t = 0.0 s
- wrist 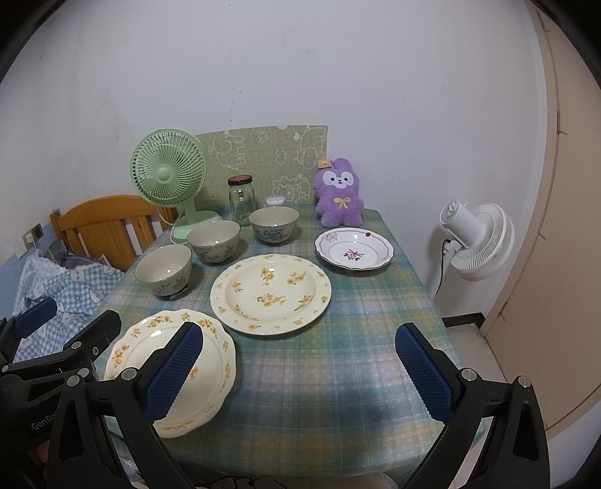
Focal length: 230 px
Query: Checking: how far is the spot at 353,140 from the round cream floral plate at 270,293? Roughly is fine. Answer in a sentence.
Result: From the spot at 353,140 to the round cream floral plate at 270,293 it is 54 centimetres.
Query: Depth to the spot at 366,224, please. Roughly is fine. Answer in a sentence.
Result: The z-distance from the camera to the spot at 366,224 is 67 centimetres.
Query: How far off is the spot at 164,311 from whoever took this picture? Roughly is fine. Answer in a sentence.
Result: Looking through the camera, the spot at 164,311 is about 33 centimetres away.
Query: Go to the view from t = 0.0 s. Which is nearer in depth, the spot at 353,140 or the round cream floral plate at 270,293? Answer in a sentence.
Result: Between the spot at 353,140 and the round cream floral plate at 270,293, the lens is nearest to the round cream floral plate at 270,293.
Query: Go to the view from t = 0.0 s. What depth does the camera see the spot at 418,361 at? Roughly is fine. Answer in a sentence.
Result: The range from the camera to the spot at 418,361 is 8 centimetres.
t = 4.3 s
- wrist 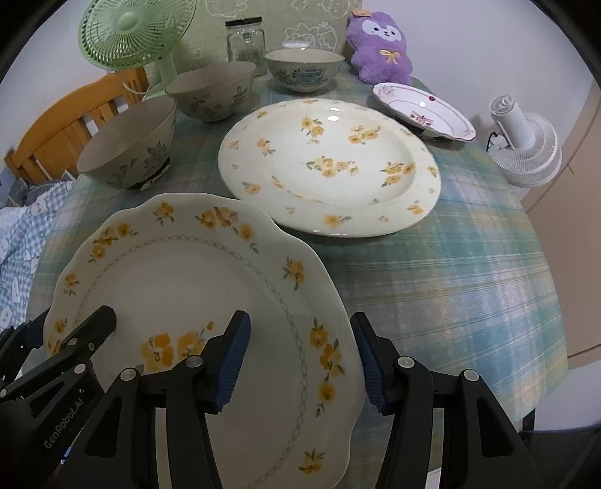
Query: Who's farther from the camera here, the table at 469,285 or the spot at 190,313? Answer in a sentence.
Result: In terms of distance to the camera, between the table at 469,285 and the spot at 190,313 the larger belongs to the table at 469,285.
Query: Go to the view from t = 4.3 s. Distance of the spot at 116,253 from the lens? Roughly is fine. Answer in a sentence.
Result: The distance between the camera and the spot at 116,253 comes out to 13 centimetres.
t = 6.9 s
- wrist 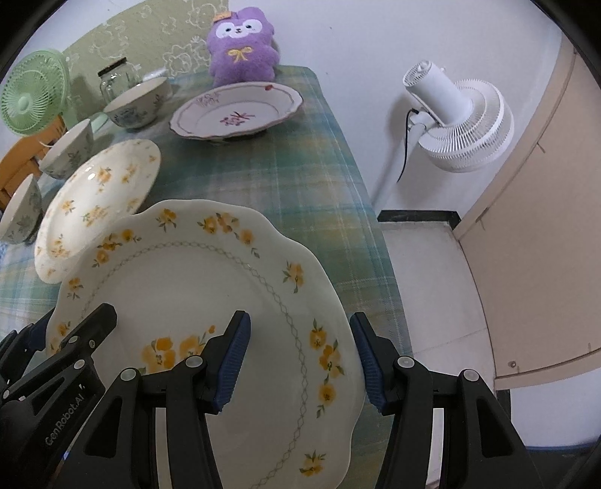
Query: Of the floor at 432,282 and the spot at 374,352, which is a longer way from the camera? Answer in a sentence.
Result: Looking at the floor at 432,282 and the spot at 374,352, the one further back is the floor at 432,282.
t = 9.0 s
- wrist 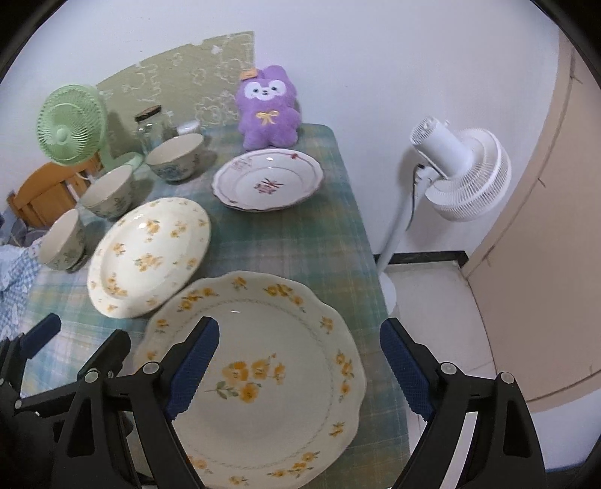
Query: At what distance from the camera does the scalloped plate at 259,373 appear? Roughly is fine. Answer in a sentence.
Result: The image puts the scalloped plate at 259,373 at a depth of 20 centimetres.
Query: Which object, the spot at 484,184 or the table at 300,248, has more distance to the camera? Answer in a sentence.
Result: Given the spot at 484,184 and the table at 300,248, the farther one from the lens is the spot at 484,184.
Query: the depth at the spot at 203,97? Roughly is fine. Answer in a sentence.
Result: The image puts the spot at 203,97 at a depth of 47 centimetres.
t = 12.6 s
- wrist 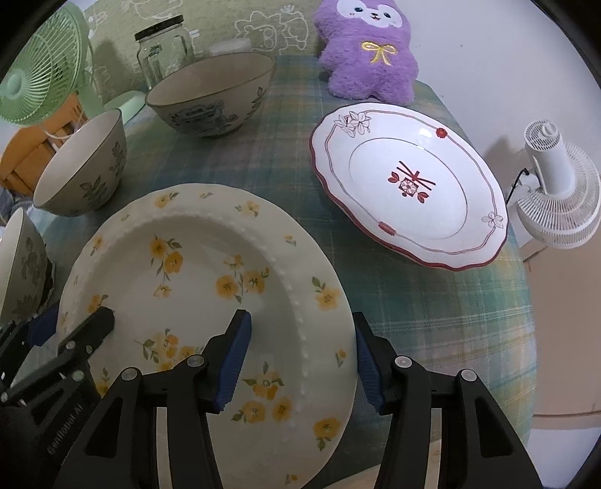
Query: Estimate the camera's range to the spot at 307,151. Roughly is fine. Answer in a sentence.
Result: The distance between the lens and the spot at 307,151 is 19 centimetres.
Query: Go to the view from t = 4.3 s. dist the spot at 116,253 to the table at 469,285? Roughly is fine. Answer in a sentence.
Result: From the spot at 116,253 to the table at 469,285 it is 28 centimetres.
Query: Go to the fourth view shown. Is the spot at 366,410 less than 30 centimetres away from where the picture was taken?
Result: yes
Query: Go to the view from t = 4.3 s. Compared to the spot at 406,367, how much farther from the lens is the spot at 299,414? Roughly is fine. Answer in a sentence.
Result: Relative to the camera, the spot at 299,414 is deeper than the spot at 406,367 by 2 centimetres.
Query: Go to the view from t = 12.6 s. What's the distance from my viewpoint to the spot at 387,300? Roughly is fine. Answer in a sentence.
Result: The image puts the spot at 387,300 at a depth of 14 centimetres.
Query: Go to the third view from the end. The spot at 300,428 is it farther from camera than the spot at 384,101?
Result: no
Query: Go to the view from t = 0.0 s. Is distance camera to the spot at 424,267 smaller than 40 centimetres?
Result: no
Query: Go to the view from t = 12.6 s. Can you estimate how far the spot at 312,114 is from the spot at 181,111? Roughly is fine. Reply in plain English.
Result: Straight-line distance, the spot at 181,111 to the spot at 312,114: 14 centimetres.
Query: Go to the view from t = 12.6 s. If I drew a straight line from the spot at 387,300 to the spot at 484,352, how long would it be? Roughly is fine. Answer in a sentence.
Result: The segment joining the spot at 387,300 and the spot at 484,352 has a length of 9 centimetres.
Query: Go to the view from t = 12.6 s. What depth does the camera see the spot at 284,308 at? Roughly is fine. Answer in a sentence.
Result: Seen from the camera, the spot at 284,308 lies at a depth of 11 centimetres.
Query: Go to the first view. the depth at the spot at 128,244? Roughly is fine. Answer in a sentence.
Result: The camera depth at the spot at 128,244 is 85 centimetres.
